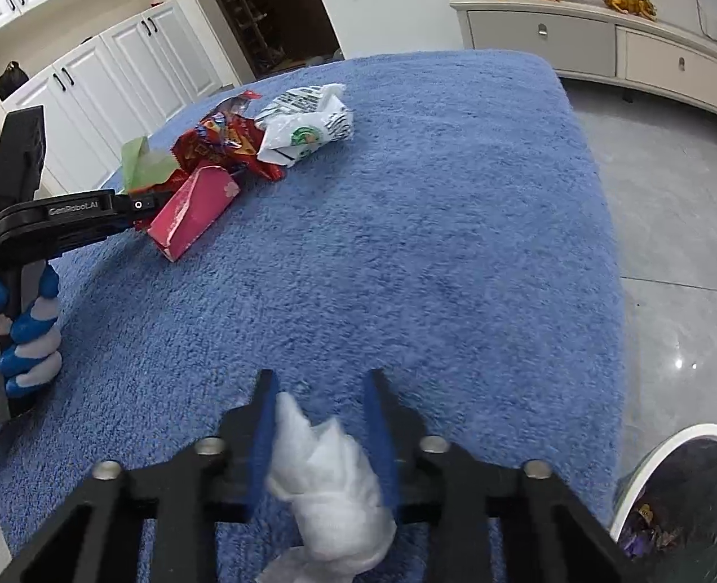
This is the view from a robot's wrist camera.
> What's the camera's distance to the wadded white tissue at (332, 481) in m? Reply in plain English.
The camera is 0.089 m from the wadded white tissue at (332, 481).
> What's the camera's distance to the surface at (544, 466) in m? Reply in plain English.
Around 0.069 m.
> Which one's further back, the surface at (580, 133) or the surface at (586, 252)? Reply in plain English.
The surface at (580, 133) is deeper.
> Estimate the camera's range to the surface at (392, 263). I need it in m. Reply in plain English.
Close to 0.155 m.
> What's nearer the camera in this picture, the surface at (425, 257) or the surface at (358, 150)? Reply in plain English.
That would be the surface at (425, 257).
